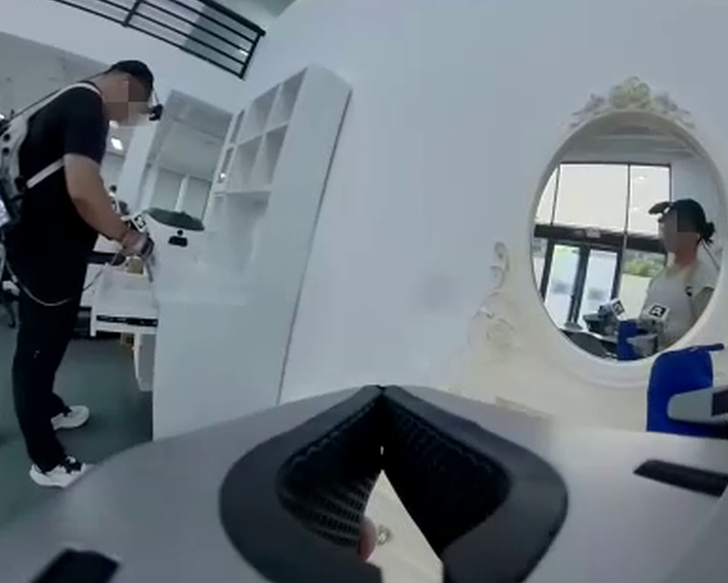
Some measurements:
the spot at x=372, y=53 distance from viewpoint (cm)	110.2
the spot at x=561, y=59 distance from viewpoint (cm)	52.9
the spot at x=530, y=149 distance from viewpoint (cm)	60.5
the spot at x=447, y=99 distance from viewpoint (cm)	79.6
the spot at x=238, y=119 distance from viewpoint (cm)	160.6
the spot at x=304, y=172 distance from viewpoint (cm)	114.6
